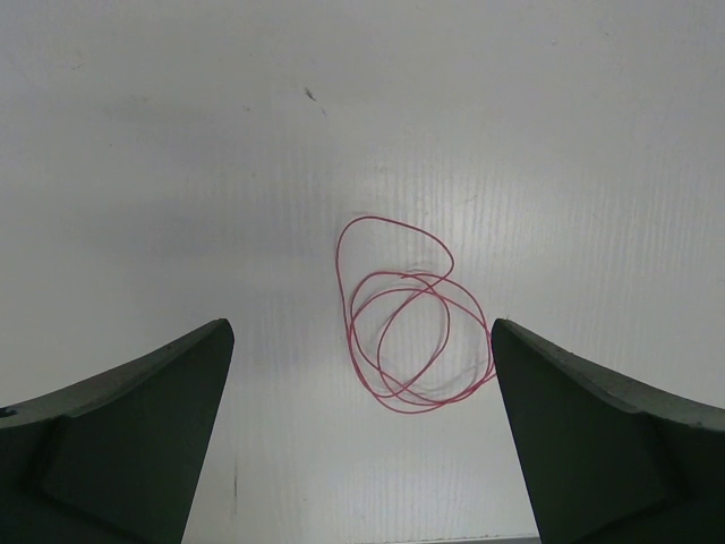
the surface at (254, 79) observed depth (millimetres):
226
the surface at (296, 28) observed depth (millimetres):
222
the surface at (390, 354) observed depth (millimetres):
260
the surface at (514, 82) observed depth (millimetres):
233
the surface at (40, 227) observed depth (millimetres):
233
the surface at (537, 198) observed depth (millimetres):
247
